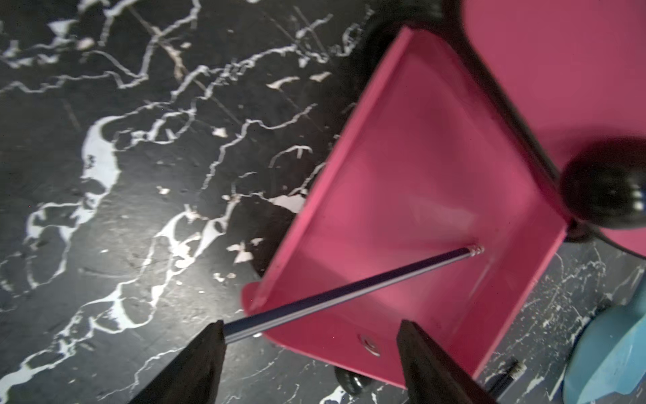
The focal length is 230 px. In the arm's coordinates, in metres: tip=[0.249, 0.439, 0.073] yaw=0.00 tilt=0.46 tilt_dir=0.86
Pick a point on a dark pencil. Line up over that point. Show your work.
Dark pencil: pixel (349, 290)
Going straight down, the gripper lands at: (308, 319)
Offset right in the picture ≈ 0.023 m
Offset up in the picture ≈ 0.008 m
Picture right, in the arm's axes = (cos(yaw), sin(yaw)) = (cos(0.00), sin(0.00)) = (1.000, 0.000)
Picture up, in the arm's axes = (-sin(yaw), cos(yaw)) = (0.000, 1.000)
Move = offset right * picture right + offset up * picture up = 0.023 * (1.000, 0.000) + 0.008 * (0.000, 1.000) = (0.023, 0.008) m
Target = tip + move = (0.249, 0.439) + (0.023, 0.008) = (0.272, 0.447) m
Distance to move = sqrt(0.023^2 + 0.008^2) = 0.024 m
Lined up to begin with (within 0.02 m)? 0.024 >= 0.02, so no
